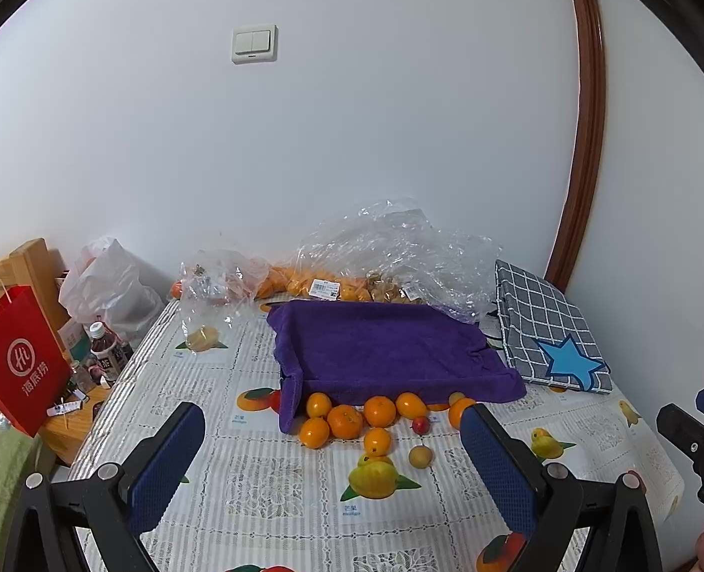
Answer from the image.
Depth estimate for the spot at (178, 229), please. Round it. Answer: Looks like 62 cm.
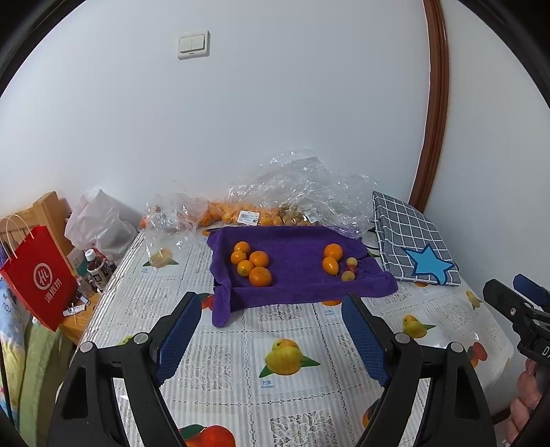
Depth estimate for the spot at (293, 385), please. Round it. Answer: Looks like 23 cm.
